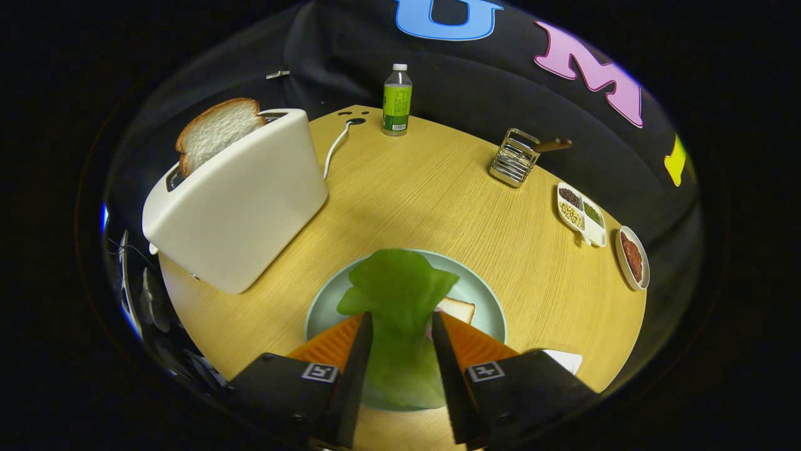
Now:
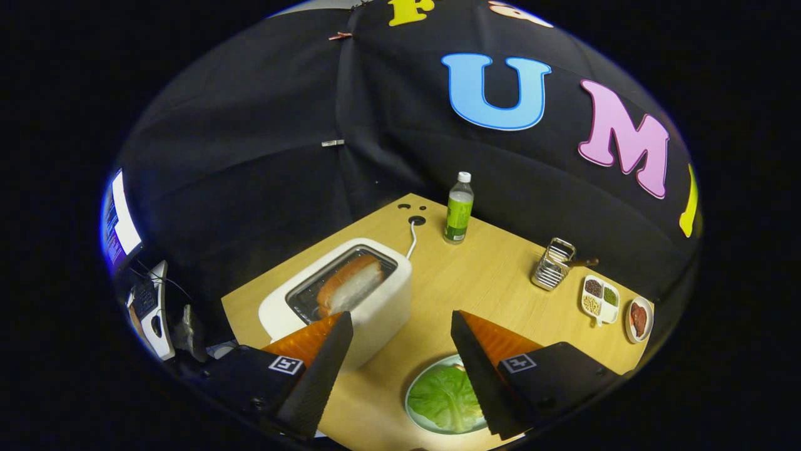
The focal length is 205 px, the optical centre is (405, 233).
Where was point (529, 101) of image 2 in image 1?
[478, 19]
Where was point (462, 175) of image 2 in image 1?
[397, 65]
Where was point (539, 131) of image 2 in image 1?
[490, 43]
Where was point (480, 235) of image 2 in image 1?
[427, 131]
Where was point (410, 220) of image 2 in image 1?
[348, 122]
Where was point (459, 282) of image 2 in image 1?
[395, 169]
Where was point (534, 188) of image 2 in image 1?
[487, 89]
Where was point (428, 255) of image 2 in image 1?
[362, 146]
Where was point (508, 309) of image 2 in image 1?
[459, 197]
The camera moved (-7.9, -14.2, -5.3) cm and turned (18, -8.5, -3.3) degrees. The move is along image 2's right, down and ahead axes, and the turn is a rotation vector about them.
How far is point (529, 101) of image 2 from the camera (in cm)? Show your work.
In image 1: (478, 19)
Lens distortion: too large to triangulate
Depth ≈ 37.1 cm
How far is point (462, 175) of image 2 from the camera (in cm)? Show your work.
In image 1: (397, 65)
Lens distortion: too large to triangulate
Depth ≈ 45.4 cm
